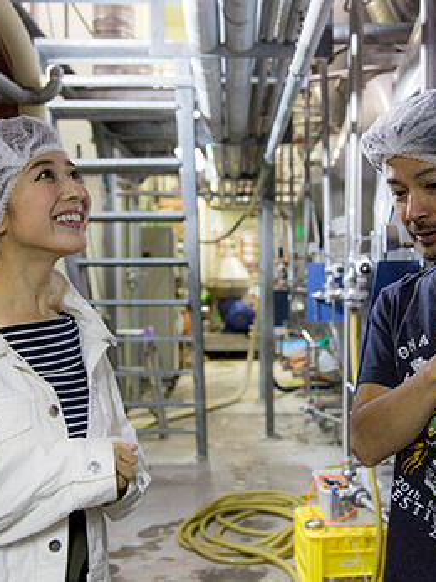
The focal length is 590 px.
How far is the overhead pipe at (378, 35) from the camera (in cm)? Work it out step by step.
Edge pixels: (333, 34), (411, 33)
Physical size ≈ 31.4 cm
Size in the image = √((411 − 333)² + (34 − 33)²) = 78 px
Depth = focal length × physical size / size in the image = 590 × 31.4 / 78 = 237.5 cm
